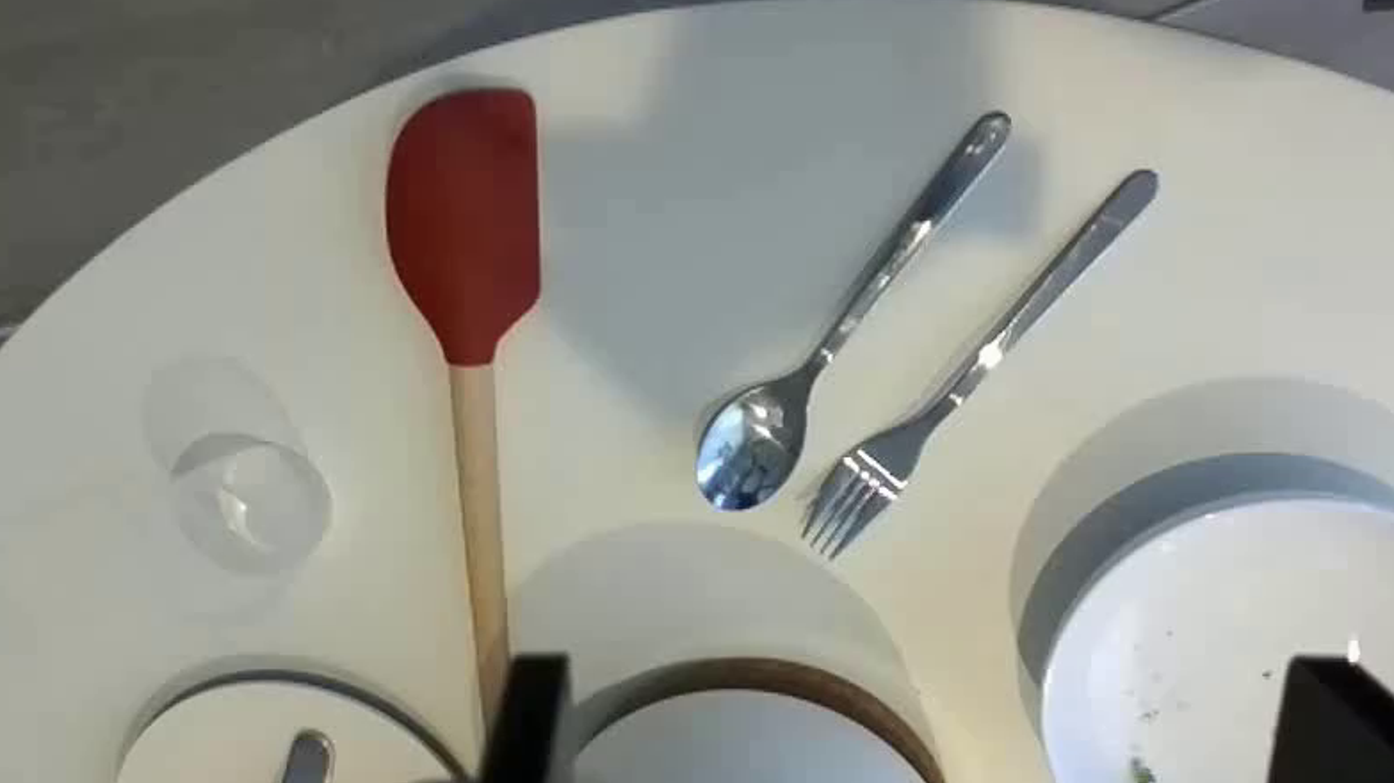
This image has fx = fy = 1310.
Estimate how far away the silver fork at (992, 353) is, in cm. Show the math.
Actual size ≈ 19.4 cm
Edges: (807, 539), (1156, 191)
Size in the image = √((1156 - 807)² + (539 - 191)²) = 493 px
Depth = focal length × actual size / size in the image = 1310 × 19.4 / 493 = 51.5 cm
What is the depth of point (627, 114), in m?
0.507
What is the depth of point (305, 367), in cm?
57.4
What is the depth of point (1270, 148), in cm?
48.0
